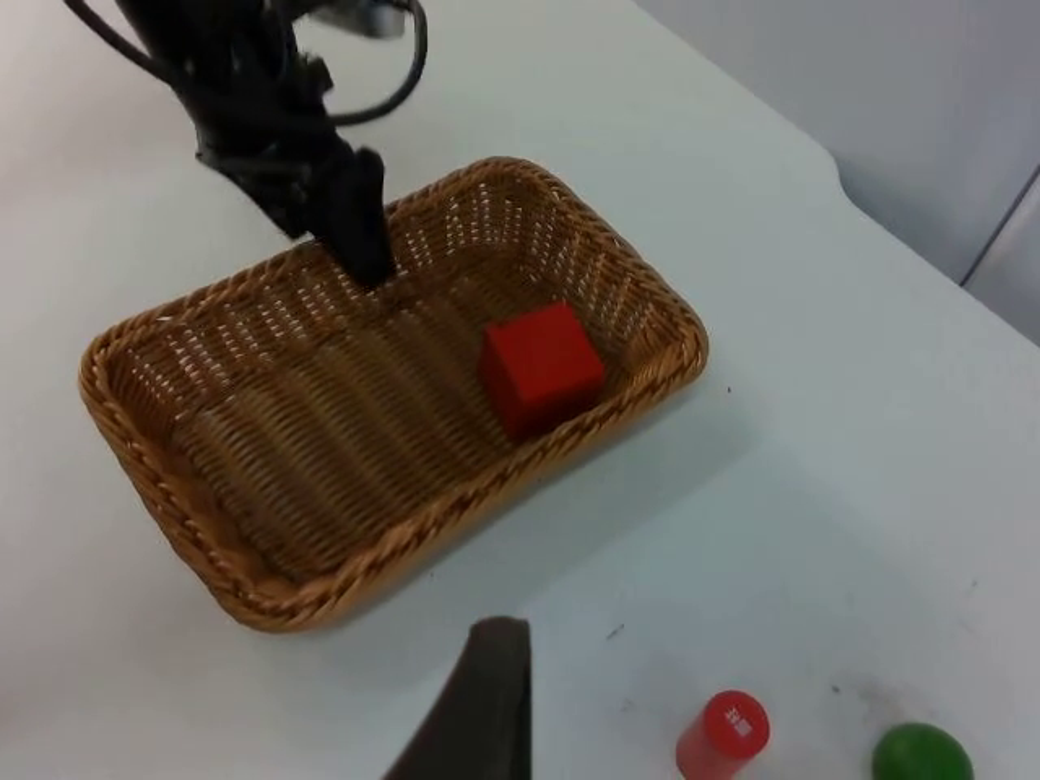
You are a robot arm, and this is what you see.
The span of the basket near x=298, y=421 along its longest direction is 29.2 centimeters.
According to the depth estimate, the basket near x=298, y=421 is 54.4 centimeters from the camera.
